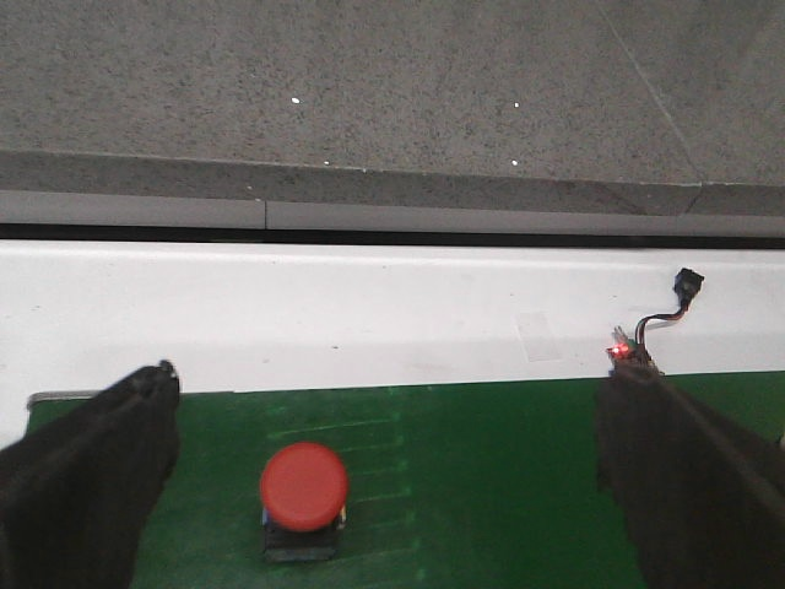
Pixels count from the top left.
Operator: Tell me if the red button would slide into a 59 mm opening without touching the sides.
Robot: Yes.
